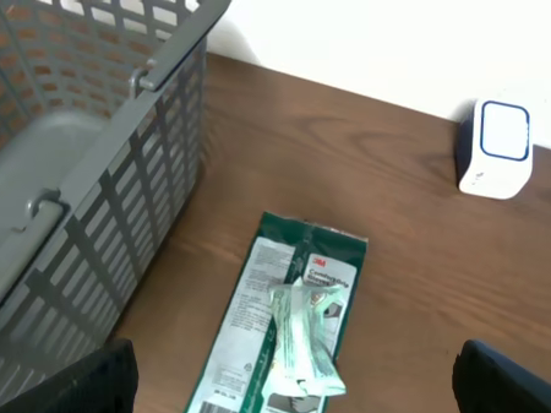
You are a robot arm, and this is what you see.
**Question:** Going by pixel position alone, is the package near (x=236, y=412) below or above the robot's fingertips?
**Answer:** below

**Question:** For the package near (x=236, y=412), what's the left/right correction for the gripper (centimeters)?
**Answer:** left by 5.6 cm

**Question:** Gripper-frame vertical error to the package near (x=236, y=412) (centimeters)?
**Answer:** down by 27.3 cm

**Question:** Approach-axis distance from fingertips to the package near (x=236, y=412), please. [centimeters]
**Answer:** 20.0 cm

